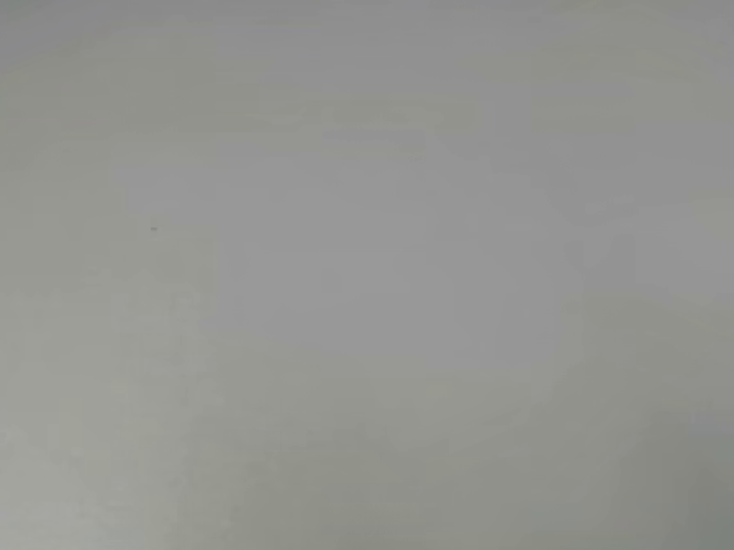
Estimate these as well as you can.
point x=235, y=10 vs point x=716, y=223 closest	point x=716, y=223
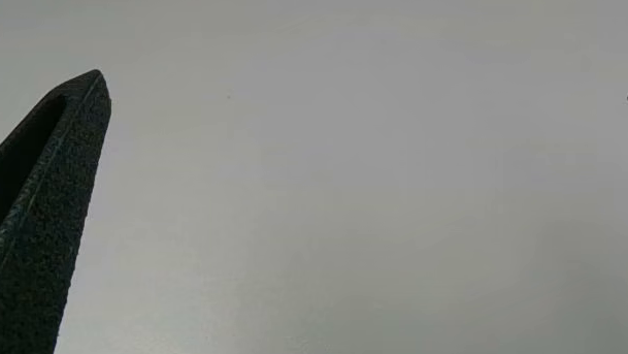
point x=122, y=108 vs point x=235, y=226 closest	point x=235, y=226
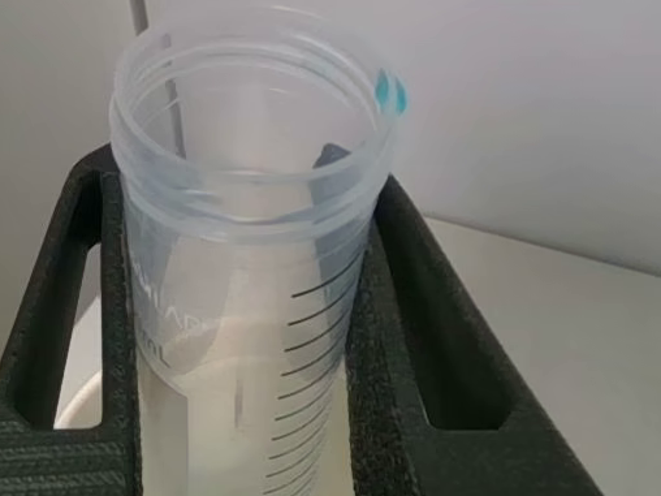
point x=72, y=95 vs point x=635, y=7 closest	point x=635, y=7
